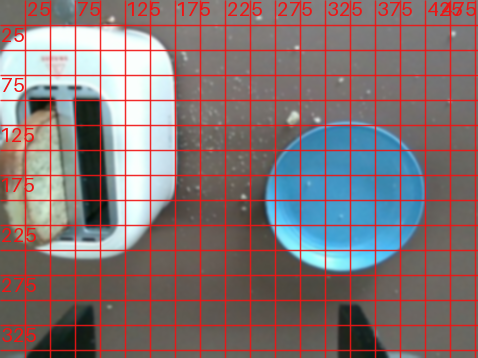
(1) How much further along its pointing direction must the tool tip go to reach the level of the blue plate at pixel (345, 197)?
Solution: About 37.3 centimeters.
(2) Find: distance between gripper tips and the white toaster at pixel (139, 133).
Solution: About 25.0 centimeters.
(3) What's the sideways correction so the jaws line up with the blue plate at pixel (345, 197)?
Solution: Right 14.1 centimeters.
